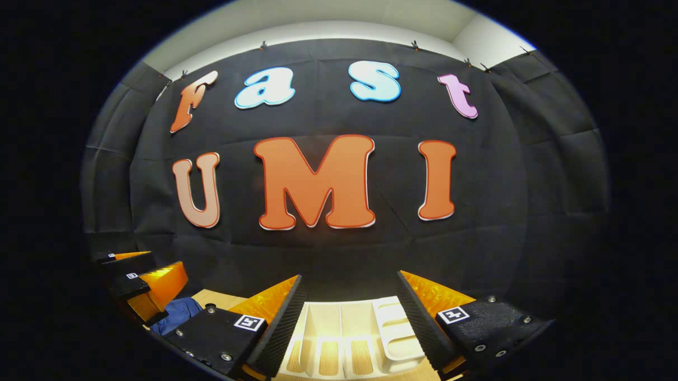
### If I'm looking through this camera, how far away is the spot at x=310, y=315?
34.2 cm

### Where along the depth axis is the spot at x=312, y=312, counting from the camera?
34.5 cm

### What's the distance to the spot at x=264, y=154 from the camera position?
49.0 cm

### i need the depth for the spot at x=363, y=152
51.5 cm

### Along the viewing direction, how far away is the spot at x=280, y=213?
50.6 cm

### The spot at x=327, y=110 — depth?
50.4 cm

